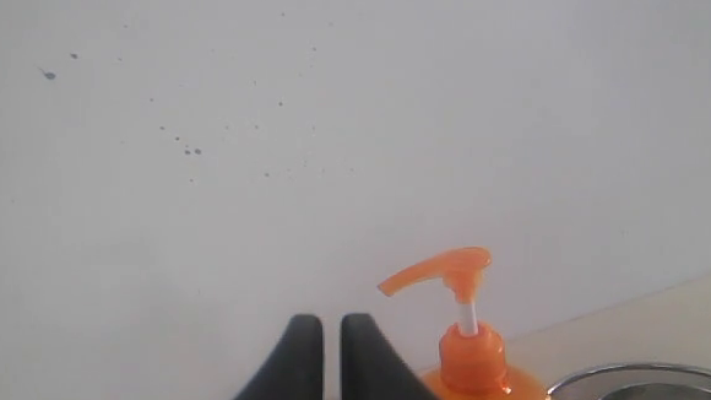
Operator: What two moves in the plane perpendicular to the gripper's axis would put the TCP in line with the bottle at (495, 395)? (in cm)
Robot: 9.0 cm to the right; 14.3 cm down
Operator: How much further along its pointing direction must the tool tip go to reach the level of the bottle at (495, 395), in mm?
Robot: Roughly 186 mm
